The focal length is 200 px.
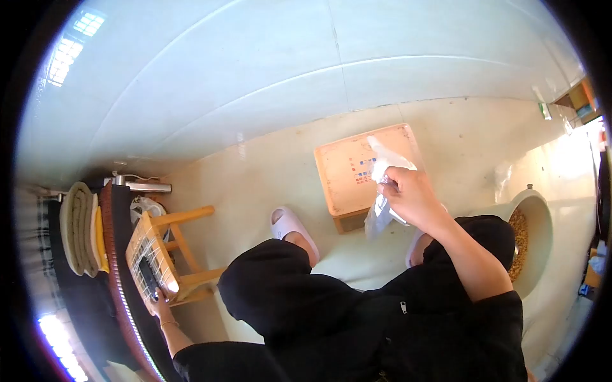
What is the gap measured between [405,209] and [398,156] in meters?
0.149

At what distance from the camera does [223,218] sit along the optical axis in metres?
0.852

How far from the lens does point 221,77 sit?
1.677 ft

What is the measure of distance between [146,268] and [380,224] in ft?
2.429

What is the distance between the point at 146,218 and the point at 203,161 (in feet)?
1.590

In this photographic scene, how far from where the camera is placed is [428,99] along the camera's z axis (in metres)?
0.649

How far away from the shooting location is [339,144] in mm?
619

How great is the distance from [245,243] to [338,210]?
452mm

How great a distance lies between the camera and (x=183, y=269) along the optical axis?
891 mm

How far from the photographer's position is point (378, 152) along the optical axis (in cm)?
34.9

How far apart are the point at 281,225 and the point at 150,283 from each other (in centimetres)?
55.6

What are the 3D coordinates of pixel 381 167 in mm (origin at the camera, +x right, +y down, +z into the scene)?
(120, -50, 329)

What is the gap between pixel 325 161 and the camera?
2.050ft

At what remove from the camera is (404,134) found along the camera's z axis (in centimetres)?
56.8

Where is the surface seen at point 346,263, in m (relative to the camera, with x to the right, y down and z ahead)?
(0.125, 0.246, 0.689)

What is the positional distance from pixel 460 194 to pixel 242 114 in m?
0.857

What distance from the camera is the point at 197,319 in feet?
2.637

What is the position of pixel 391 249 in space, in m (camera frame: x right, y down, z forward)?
(0.301, 0.202, 0.684)
